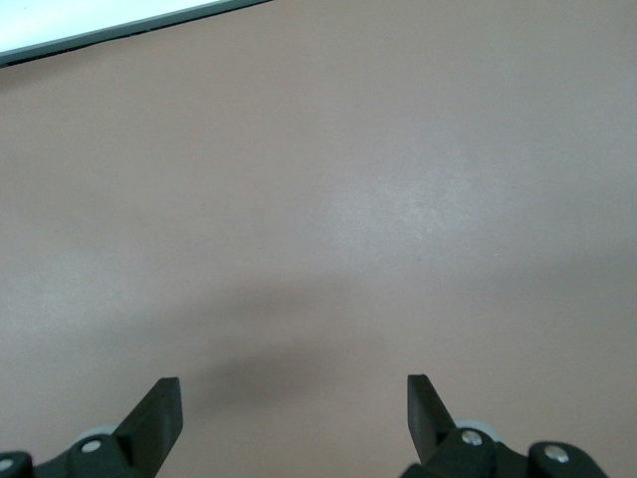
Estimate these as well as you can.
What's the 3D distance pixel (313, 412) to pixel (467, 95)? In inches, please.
The vector from pixel (313, 412) to pixel (467, 95) has a length of 14.5 in.

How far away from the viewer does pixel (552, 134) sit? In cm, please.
The camera is separated from pixel (552, 134) by 39.8 cm.

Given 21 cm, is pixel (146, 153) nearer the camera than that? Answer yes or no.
No

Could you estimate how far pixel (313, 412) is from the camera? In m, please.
From the lens, pixel (313, 412) is about 0.395 m away.

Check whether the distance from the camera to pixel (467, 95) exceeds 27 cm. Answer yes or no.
Yes

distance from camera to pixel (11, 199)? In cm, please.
Along the camera's viewing axis, pixel (11, 199) is 40.7 cm out.

